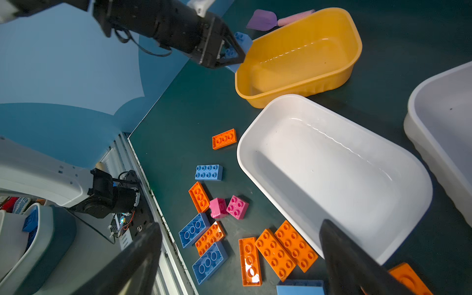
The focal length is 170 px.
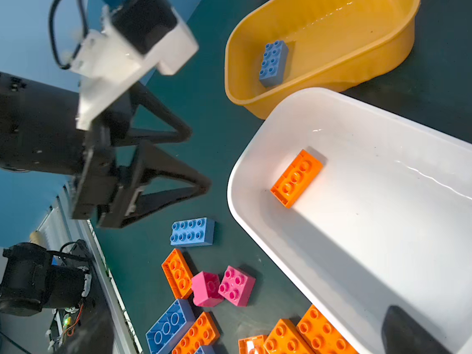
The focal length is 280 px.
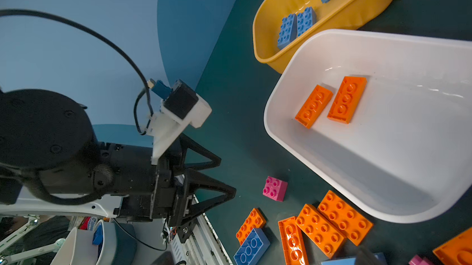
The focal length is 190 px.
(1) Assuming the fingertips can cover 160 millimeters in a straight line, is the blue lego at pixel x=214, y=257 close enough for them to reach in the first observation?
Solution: No
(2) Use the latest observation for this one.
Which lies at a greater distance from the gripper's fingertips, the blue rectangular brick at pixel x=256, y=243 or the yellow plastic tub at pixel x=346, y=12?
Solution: The yellow plastic tub
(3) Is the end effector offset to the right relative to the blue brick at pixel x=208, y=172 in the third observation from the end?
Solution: Yes
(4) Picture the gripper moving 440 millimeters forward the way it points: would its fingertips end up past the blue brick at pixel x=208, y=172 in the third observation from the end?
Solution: Yes
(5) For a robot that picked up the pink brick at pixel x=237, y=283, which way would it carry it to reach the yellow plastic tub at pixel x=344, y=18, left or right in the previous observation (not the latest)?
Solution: Right
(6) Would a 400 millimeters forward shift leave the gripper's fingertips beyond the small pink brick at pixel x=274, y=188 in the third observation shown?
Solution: Yes
